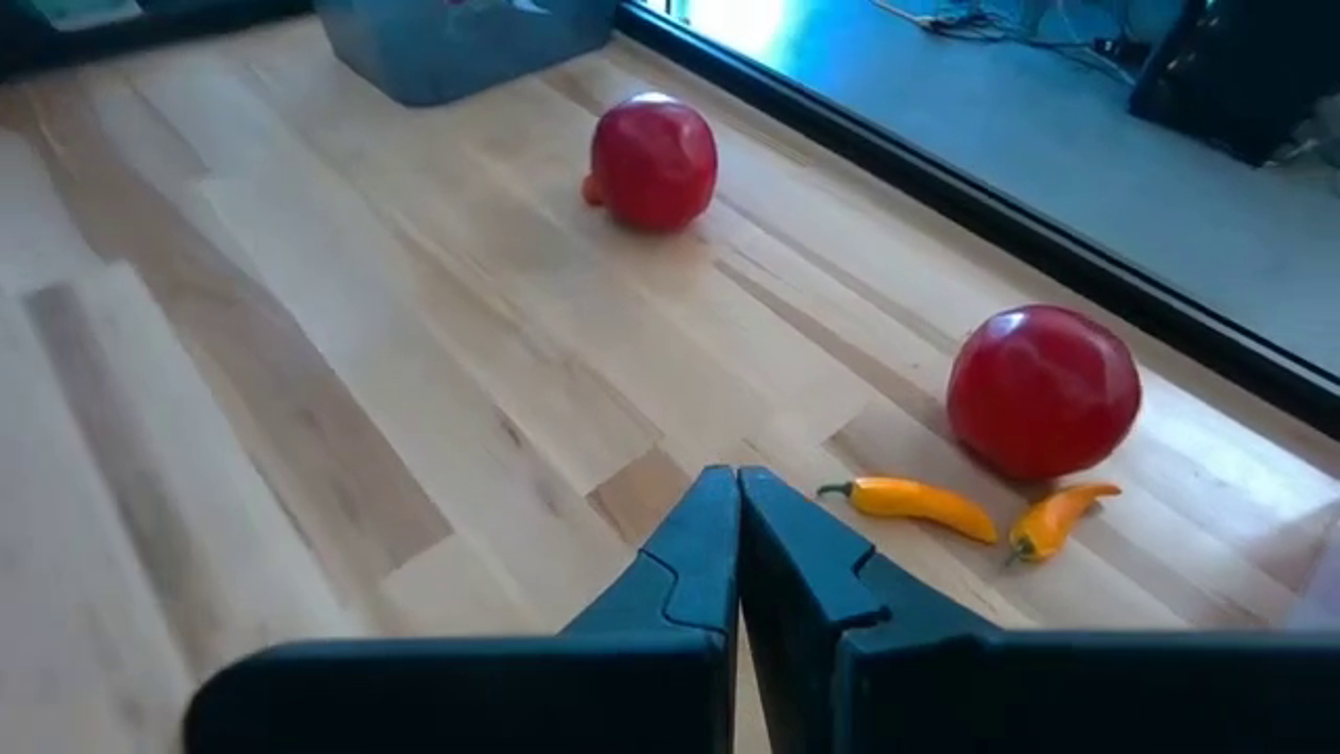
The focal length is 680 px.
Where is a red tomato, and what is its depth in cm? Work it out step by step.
Position in the image: (1043, 380)
Opposite edges: (1044, 306), (1044, 478)
Apparent size = 478 - 306 = 172 px
Physical size: about 6.7 cm
Distance = focal length * physical size / apparent size = 680 * 6.7 / 172 = 26.5 cm
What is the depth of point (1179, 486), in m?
0.283
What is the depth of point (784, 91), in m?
0.451
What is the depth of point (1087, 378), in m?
0.244
